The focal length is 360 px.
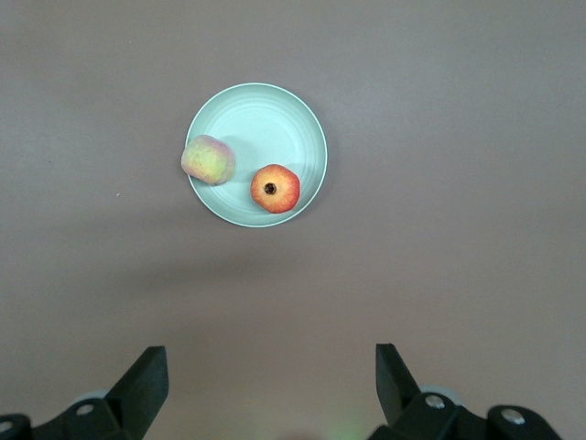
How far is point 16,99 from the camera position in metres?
0.553

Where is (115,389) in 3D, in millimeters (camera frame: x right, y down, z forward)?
(-59, 55, 115)

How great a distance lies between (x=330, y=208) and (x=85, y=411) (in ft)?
1.687

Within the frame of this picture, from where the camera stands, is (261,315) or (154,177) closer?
(154,177)

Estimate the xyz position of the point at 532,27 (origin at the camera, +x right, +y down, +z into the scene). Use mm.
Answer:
(371, -302, 549)

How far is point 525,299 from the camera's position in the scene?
2.077 feet

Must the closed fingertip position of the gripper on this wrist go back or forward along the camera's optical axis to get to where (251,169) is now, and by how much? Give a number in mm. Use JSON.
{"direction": "forward", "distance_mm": 413}

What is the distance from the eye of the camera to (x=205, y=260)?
0.608 metres

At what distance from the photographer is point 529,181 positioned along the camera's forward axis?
1.948 ft

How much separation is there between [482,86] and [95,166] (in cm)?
64.0

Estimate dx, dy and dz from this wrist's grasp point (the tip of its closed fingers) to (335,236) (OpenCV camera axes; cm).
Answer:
(7.9, -3.5, 44.1)

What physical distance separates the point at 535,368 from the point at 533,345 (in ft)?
0.157

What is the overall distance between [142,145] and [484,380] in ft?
2.441

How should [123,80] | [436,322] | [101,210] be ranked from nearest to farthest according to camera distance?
[123,80], [101,210], [436,322]

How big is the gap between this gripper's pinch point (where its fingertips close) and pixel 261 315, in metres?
0.480

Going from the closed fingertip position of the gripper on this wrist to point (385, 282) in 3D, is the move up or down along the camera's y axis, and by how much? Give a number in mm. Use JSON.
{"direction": "down", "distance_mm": 48}

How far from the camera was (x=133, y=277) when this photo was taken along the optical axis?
61.1 centimetres

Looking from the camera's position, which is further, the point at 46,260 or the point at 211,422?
the point at 211,422

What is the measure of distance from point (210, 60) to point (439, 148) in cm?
39.4

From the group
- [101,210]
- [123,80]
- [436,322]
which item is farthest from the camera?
[436,322]

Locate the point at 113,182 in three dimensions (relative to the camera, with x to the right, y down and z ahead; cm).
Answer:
(-30.0, -6.4, 58.0)

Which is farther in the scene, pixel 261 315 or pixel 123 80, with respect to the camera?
pixel 261 315

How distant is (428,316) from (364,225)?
208mm

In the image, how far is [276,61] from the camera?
55.1 centimetres

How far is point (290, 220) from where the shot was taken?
59.8cm

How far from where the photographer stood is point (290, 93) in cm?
53.5

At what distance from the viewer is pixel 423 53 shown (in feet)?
1.814
